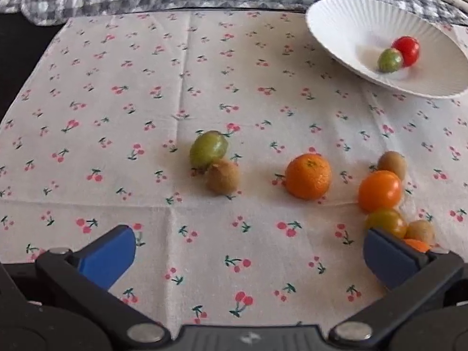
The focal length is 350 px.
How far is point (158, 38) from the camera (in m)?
0.418
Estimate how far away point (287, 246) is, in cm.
24.8
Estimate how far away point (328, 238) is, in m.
0.254
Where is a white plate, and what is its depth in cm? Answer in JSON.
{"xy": [355, 28], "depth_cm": 43.3}
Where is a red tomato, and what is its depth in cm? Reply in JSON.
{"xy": [408, 45], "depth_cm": 38.9}
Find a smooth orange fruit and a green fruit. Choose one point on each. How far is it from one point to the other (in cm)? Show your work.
Smooth orange fruit: at (307, 174), depth ≈ 26.4 cm
Green fruit: at (210, 146), depth ≈ 28.0 cm
Gap in the image plane ≈ 7.8 cm
Depth gap = 28.0 - 26.4 = 1.6 cm
Distance = √(gap in the image plane² + depth gap²) = √(7.8² + 1.6²) = 8.0 cm
